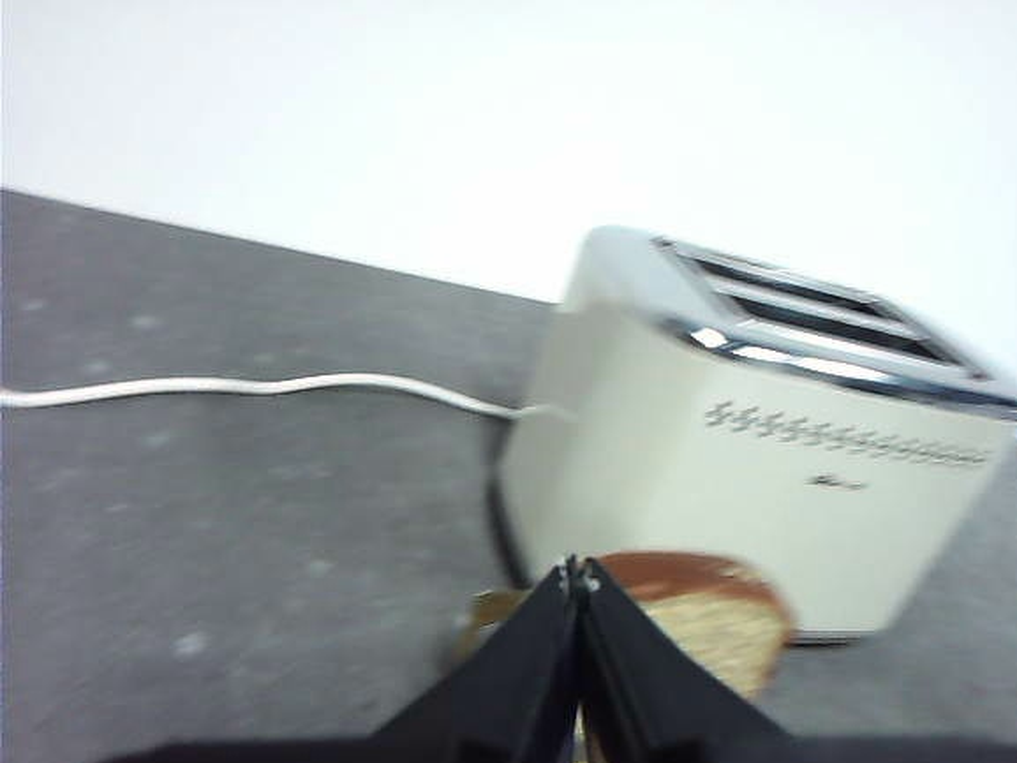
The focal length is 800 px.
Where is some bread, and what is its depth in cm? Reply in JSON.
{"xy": [705, 619], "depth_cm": 24.5}
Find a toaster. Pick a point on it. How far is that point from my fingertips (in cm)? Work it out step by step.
Where the fingertips would meet: pixel (576, 585), depth ≈ 13.3 cm
Toaster: pixel (776, 459), depth ≈ 36.9 cm
Ahead = object depth - fingertip depth = 36.9 - 13.3 = 23.6 cm
Right of the fingertips ≈ 9.2 cm
Down from the fingertips ≈ -1.1 cm
Distance = √(ahead² + right² + down²) = √(23.6² + 9.2² + (-1.1)²) = 25.4 cm
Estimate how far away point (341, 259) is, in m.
0.744
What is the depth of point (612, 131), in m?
0.783
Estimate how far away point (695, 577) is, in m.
0.240
